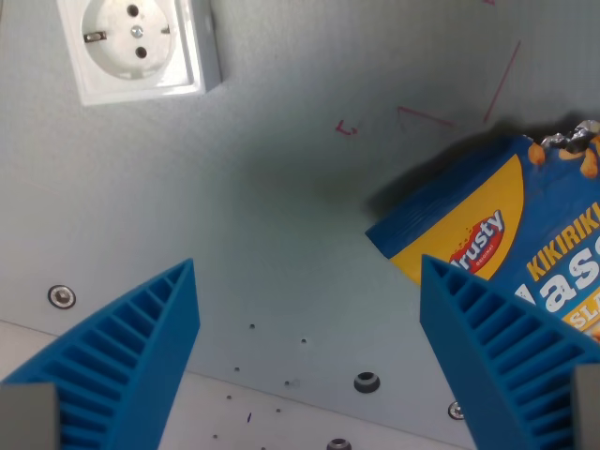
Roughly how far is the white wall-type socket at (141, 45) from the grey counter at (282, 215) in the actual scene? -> 12.8 cm
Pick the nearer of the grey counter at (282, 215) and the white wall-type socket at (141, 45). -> the white wall-type socket
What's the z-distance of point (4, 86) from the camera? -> 31.7 cm
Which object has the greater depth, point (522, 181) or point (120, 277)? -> point (120, 277)
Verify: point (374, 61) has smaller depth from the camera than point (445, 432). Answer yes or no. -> yes
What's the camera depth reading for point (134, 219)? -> 35.3 cm
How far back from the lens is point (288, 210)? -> 35.0 cm
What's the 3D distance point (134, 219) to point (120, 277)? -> 4.4 cm
